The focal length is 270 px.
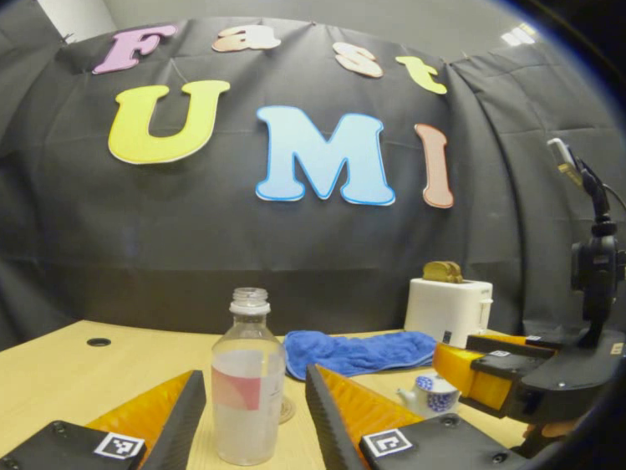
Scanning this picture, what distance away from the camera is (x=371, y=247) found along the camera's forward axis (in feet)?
2.341

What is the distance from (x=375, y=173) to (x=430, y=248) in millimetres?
302

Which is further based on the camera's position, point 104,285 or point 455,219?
point 455,219

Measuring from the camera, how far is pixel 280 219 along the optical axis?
654 mm

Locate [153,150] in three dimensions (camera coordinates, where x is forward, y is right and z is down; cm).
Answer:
(58.1, -40.1, -26.8)

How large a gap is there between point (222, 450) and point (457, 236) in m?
0.891

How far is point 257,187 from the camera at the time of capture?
2.121ft

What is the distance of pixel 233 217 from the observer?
62.4 centimetres

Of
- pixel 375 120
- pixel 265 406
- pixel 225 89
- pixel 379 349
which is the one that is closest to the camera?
pixel 265 406

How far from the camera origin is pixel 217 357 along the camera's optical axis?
0.589 feet

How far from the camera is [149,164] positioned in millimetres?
578

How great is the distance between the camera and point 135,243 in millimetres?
551

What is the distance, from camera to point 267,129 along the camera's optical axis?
0.672m

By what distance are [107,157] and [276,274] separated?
1.945ft

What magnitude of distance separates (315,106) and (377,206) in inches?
14.81

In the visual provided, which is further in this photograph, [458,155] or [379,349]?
[458,155]

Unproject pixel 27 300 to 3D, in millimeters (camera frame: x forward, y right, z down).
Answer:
(422, -825, 207)

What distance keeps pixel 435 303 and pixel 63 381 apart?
0.799 metres

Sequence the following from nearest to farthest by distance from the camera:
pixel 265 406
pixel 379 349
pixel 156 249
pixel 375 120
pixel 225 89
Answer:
pixel 265 406, pixel 379 349, pixel 156 249, pixel 225 89, pixel 375 120

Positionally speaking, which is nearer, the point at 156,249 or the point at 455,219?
the point at 156,249

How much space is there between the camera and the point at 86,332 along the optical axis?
1.416ft

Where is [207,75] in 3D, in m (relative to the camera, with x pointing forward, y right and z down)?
(0.648, -0.281, -0.575)

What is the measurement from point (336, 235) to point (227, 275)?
29.6 cm
